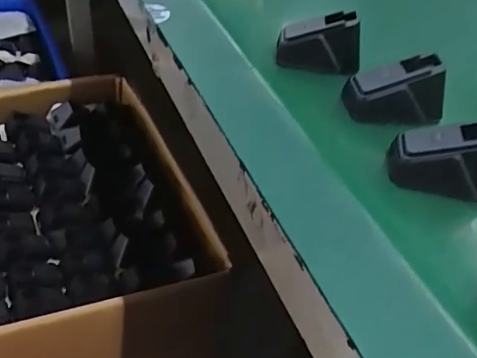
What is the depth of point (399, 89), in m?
0.36
